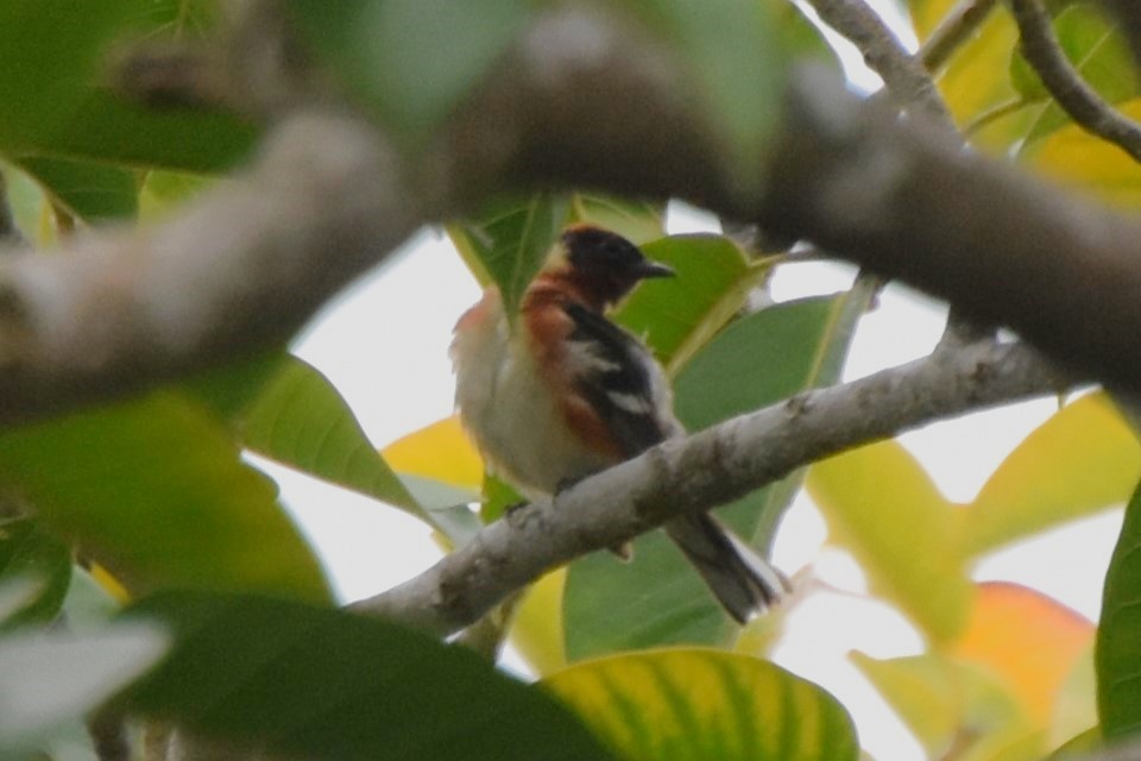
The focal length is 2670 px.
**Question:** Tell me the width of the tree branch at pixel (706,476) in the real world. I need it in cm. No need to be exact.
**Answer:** 2 centimeters

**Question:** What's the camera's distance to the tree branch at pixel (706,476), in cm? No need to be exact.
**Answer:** 68 centimeters

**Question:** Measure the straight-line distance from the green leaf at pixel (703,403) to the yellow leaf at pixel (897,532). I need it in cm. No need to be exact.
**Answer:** 7 centimeters

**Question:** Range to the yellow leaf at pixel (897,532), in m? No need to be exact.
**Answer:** 0.77 meters

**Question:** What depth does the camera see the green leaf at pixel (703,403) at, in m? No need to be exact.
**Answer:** 0.77 meters

